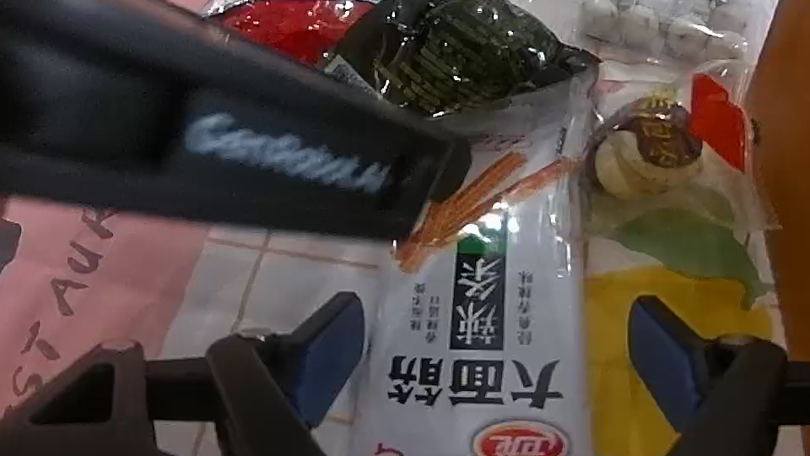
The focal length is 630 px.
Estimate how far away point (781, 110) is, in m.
0.18
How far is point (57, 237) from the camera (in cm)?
19.1
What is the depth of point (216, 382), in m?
0.07
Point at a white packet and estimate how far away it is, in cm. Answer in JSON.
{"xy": [477, 351], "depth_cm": 16.0}
